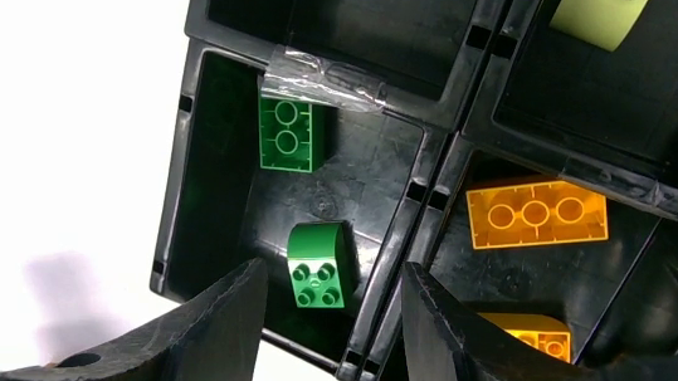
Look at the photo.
Operator: Check: the green brick at column 291, row 125 lies to the left of the end effector? Write 1 for yes and 0 for no.
Robot: 1
Operator: fingertips—the black divided tray at column 634, row 293 distance (centimeters)? Number only.
Robot: 18.7
Operator: In this wrist-cam shot, is the thin orange lego at column 542, row 213 on the left or the right side of the fingers?
Robot: right
